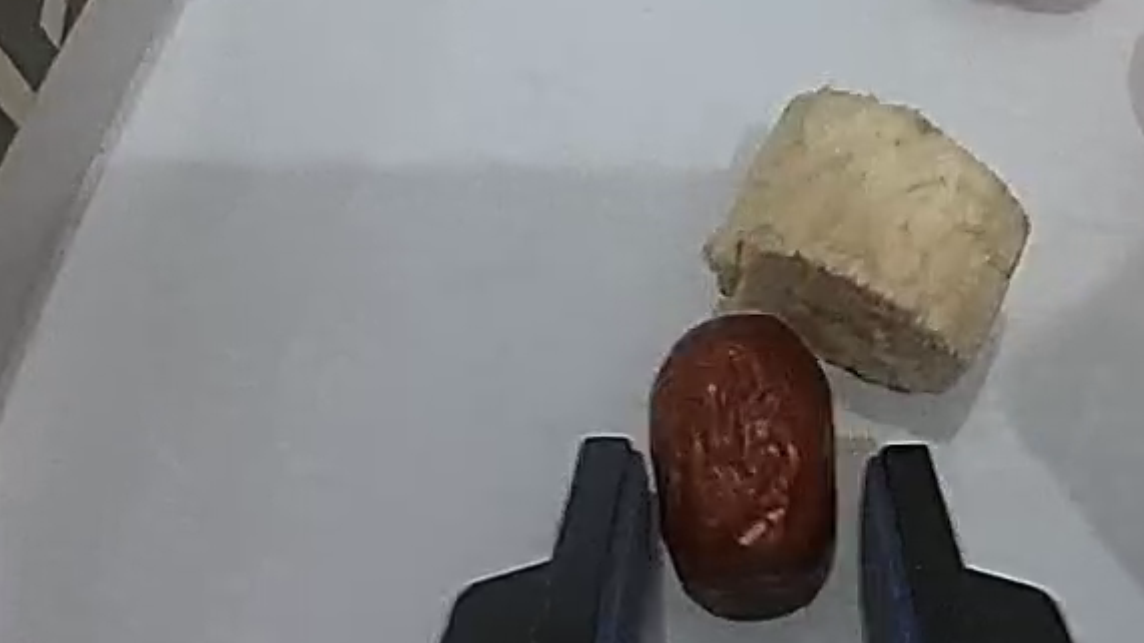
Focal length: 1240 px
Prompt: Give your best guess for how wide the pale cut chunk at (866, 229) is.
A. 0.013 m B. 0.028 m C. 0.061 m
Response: B

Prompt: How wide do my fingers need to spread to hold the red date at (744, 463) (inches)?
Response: 0.7 in.

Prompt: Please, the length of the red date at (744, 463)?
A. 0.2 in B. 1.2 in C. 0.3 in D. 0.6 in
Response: B

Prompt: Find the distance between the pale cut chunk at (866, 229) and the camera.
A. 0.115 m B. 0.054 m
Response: A

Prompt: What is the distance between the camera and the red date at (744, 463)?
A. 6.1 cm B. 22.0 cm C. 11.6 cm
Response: C

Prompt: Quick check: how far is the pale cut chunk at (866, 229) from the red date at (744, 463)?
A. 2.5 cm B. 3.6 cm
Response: A

